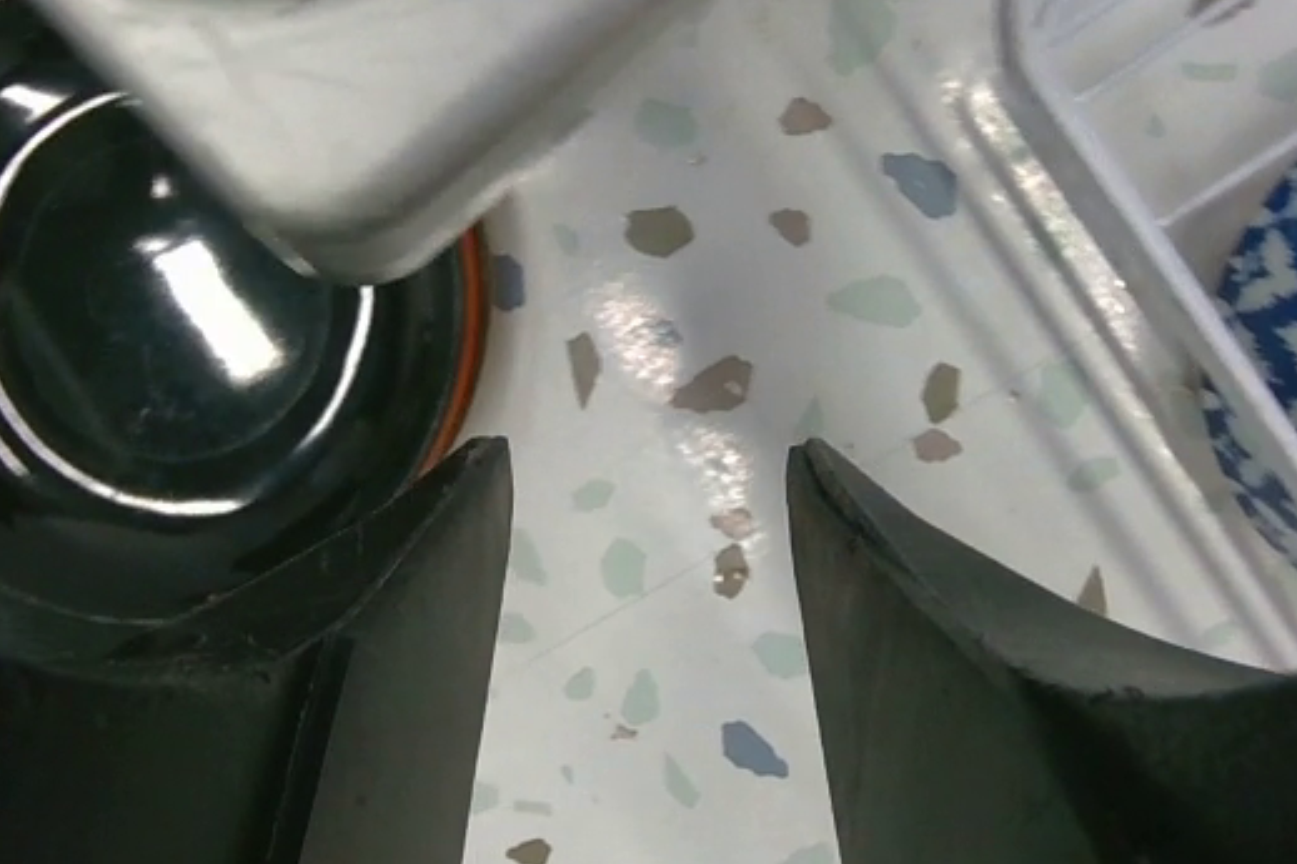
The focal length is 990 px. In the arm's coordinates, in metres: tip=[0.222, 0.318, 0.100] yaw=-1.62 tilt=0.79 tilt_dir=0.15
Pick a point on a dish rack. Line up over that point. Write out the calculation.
Dish rack: pixel (1135, 103)
Where the gripper would land: (720, 381)
Offset right in the image ≈ 0.090 m
Offset up in the image ≈ 0.064 m
Image right, in the arm's axes = (cos(yaw), sin(yaw)) = (cos(-1.62), sin(-1.62)) = (-0.049, -0.999)
Image up, in the arm's axes = (-sin(yaw), cos(yaw)) = (0.999, -0.049)
Move = offset right × image right + offset up × image up = 0.090 × (-0.049, -0.999) + 0.064 × (0.999, -0.049) = (0.060, -0.093) m
Target = tip + move = (0.222, 0.318) + (0.060, -0.093) = (0.282, 0.225) m
Length of the move = √(0.060² + (-0.093)²) = 0.111 m
Lined up before moving (within 0.02 m)? 0.111 ≥ 0.02, so no
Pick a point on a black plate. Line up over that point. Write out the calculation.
Black plate: pixel (136, 331)
Where the gripper would land: (720, 381)
Offset right in the image ≈ -0.142 m
Offset up in the image ≈ 0.011 m
Image right, in the arm's axes = (cos(yaw), sin(yaw)) = (cos(-1.62), sin(-1.62)) = (-0.049, -0.999)
Image up, in the arm's axes = (-sin(yaw), cos(yaw)) = (0.999, -0.049)
Move = offset right × image right + offset up × image up = -0.142 × (-0.049, -0.999) + 0.011 × (0.999, -0.049) = (0.018, 0.141) m
Target = tip + move = (0.222, 0.318) + (0.018, 0.141) = (0.240, 0.459) m
Length of the move = √(0.018² + 0.141²) = 0.142 m
Lined up before moving (within 0.02 m)? 0.142 ≥ 0.02, so no
